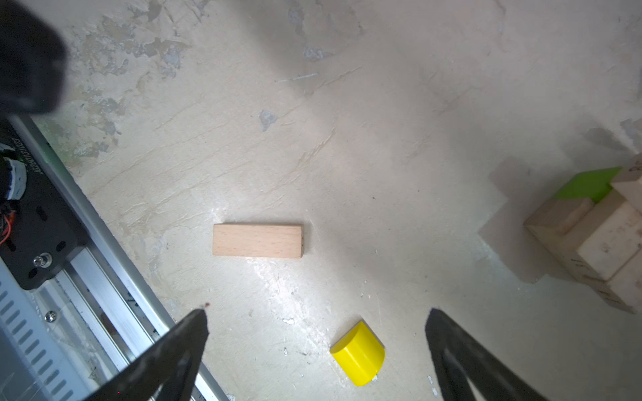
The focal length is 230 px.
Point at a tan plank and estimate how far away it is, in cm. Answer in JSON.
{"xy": [257, 241], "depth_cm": 18.6}
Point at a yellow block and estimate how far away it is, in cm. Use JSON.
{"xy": [358, 353], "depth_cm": 17.4}
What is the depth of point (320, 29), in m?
0.205
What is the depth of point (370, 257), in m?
0.193
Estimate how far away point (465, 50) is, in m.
0.194
